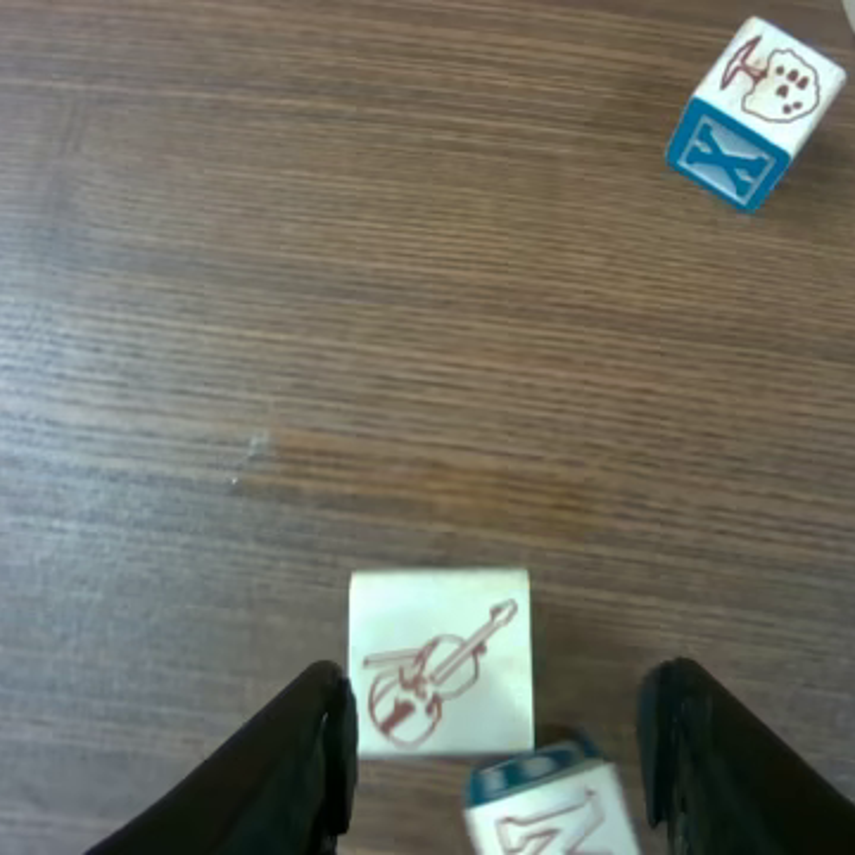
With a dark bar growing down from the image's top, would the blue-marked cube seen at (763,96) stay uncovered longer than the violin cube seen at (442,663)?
no

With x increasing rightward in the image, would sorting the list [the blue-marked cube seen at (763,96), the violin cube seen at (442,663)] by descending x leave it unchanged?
yes

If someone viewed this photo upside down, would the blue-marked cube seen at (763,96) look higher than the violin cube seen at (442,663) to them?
no

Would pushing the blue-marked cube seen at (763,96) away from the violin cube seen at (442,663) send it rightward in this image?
yes

